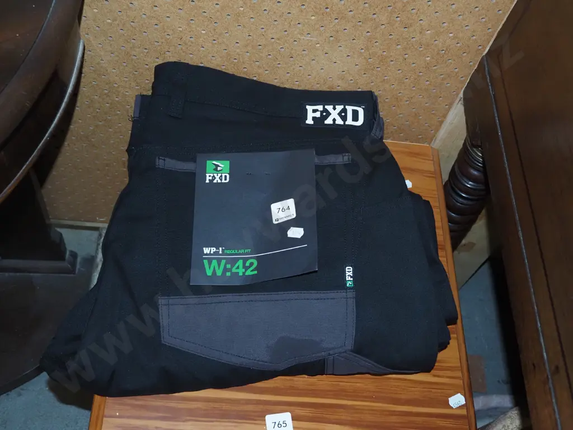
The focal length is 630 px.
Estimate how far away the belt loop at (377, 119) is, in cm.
78.1
